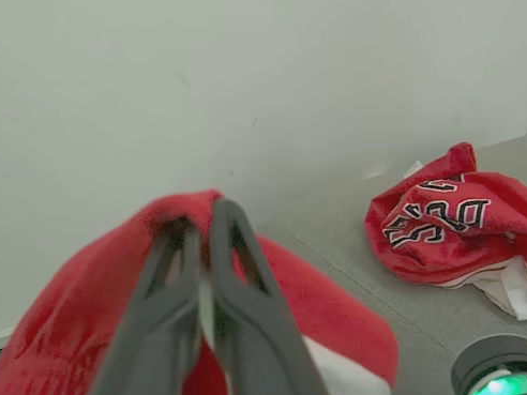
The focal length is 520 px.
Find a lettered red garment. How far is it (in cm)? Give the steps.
Pixel: (464, 228)
Opposite edges: (438, 285), (515, 179)
Span in pixels = sqrt((515 - 438)^2 + (285 - 179)^2) = 131 px
Physical span ≈ 12.9 cm
Depth = focal length * physical span / span in pixels = 520 * 12.9 / 131 = 51.2 cm
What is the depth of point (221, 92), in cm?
81.5
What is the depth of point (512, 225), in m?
0.48
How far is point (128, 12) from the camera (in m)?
0.66
